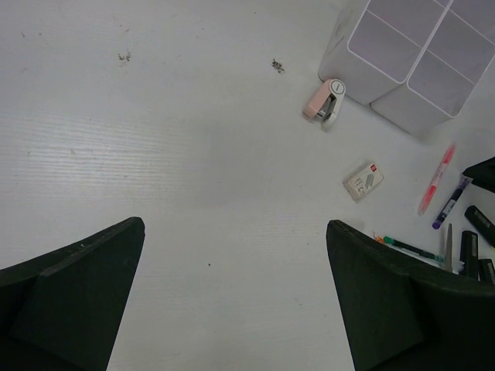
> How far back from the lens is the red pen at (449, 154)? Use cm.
It's roughly 49.0 cm from the lens.
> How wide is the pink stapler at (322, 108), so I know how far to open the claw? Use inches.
Somewhere near 1.5 in.
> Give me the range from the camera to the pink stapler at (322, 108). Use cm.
About 40.3 cm from the camera.
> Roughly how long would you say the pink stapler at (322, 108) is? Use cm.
Around 6.1 cm, longest side.
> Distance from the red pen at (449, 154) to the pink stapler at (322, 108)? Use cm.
25.3 cm or so.
